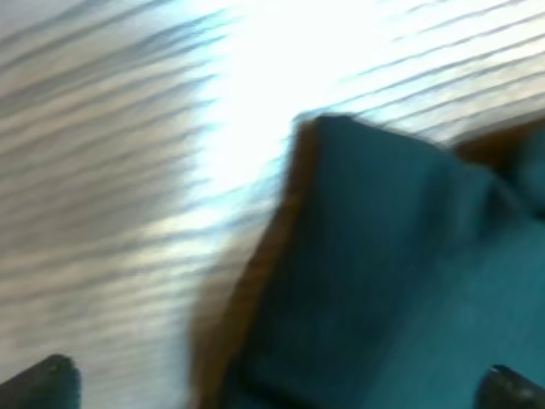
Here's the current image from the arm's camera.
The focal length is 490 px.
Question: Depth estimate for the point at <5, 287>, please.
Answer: approx. 6.6 inches

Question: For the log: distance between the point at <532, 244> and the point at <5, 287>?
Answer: approx. 6.9 inches

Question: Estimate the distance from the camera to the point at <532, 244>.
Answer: approx. 5.8 inches

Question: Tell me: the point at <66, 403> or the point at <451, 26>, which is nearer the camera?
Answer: the point at <66, 403>

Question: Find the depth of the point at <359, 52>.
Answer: approx. 6.7 inches

